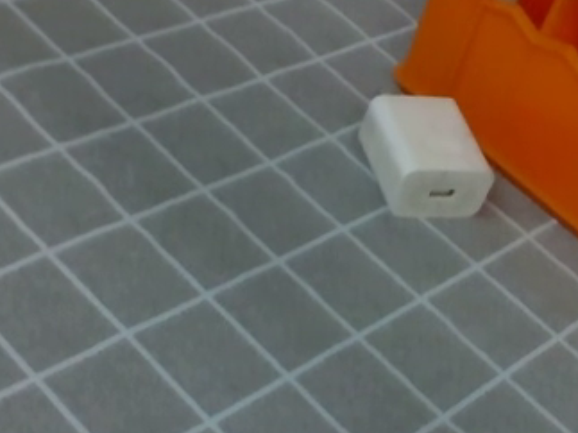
Could a parallel gripper set to 0.11 m close around the white cube at (433, 172)? (yes/no)
Answer: yes
Let me know the depth of the white cube at (433, 172). Give it in metres.
Answer: 0.482 m
